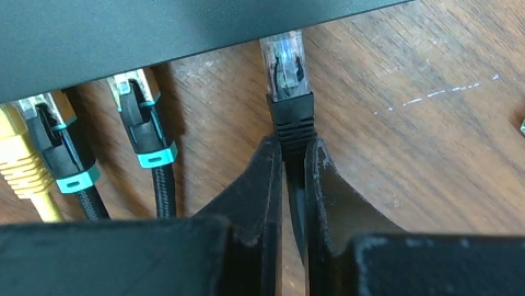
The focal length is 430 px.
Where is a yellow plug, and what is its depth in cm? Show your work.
Pixel: (8, 146)
Edge pixels: (3, 174), (40, 155)
Apparent size = sqrt((40 - 3)^2 + (174 - 155)^2) = 42 px
Physical size ≈ 1.3 cm
Depth = focal length * physical size / apparent size = 430 * 1.3 / 42 = 13.3 cm
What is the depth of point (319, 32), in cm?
14.0
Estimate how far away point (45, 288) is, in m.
0.031
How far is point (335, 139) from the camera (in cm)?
15.3
